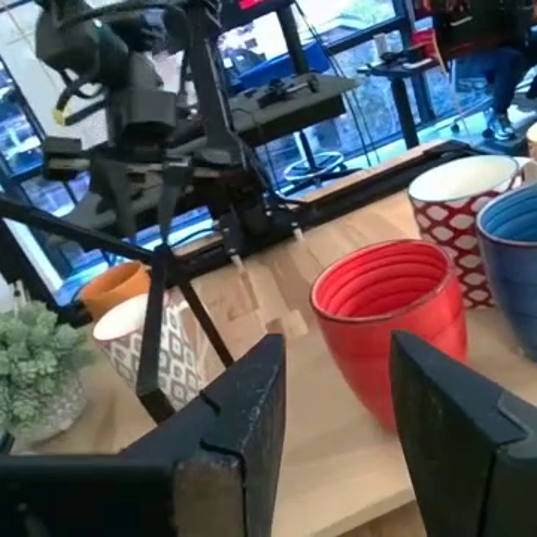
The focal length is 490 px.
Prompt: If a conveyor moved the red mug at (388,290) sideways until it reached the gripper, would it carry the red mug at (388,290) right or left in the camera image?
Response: left

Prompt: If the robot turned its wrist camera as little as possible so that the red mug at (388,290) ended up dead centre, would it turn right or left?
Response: right

